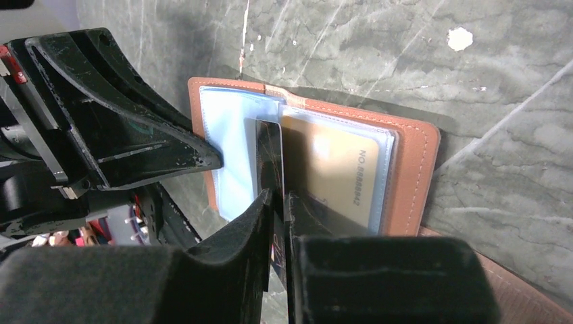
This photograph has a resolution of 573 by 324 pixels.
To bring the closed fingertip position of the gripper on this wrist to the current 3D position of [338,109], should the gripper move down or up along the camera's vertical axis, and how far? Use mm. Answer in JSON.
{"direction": "up", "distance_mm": 41}

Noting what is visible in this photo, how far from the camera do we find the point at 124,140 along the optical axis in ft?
0.645

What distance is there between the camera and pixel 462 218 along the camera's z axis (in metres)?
0.103

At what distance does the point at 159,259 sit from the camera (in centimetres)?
3.3

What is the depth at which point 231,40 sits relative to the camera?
183 mm

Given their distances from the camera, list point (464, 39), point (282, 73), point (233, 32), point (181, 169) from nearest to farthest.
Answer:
point (464, 39), point (282, 73), point (233, 32), point (181, 169)

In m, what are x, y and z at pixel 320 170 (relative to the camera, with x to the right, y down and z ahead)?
(0.013, 0.005, 0.135)

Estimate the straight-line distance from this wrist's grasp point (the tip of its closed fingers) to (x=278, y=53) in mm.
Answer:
75

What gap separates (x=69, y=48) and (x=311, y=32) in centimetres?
14.3

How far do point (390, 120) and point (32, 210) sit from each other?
38.7 centimetres

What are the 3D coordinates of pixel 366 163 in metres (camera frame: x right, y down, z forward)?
(0.029, 0.001, 0.115)

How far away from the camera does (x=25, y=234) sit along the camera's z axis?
0.328 m

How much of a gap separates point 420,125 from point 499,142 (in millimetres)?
24

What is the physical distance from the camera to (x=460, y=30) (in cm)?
9.1

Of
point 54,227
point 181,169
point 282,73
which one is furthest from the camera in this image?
point 54,227

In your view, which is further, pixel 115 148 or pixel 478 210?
pixel 115 148

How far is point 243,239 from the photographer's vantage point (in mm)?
84

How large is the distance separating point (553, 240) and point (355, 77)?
0.282 feet

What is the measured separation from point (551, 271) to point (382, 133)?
0.214 feet

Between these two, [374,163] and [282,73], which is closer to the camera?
[374,163]

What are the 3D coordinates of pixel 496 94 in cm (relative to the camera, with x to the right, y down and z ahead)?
(6.2, -2.0, 8.8)

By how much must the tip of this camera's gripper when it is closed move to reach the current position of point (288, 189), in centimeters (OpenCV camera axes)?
(0.4, -0.3, 0.9)

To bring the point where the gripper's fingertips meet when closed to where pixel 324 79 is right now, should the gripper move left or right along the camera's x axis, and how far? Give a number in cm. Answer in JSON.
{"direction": "right", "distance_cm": 2.1}

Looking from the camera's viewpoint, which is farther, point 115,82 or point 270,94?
point 115,82

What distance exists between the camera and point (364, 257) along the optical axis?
0.032m

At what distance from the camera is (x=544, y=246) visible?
0.286 ft
